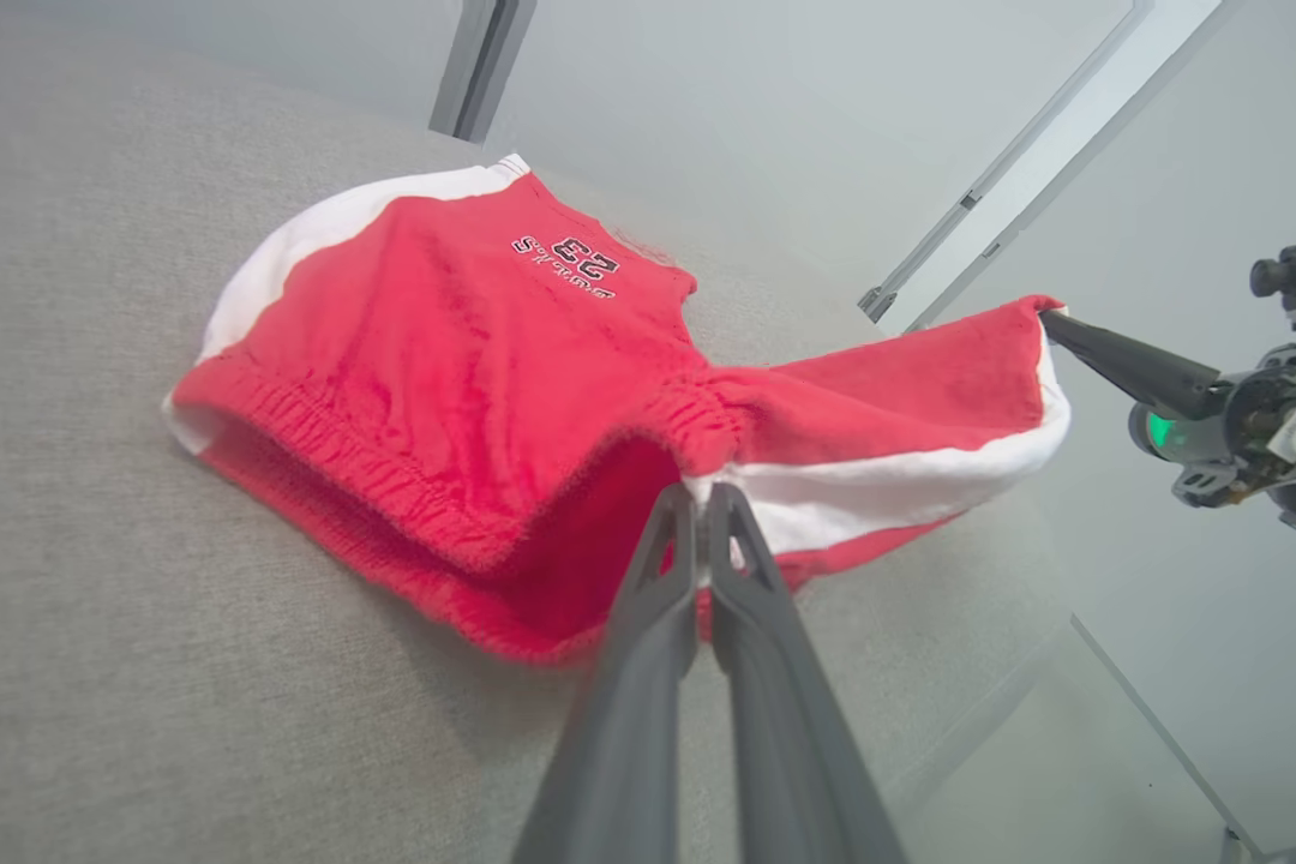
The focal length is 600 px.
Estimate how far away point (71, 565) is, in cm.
13.4
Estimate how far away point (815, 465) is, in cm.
13.4
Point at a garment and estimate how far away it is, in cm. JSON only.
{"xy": [453, 391], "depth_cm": 21.4}
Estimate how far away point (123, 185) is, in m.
0.21
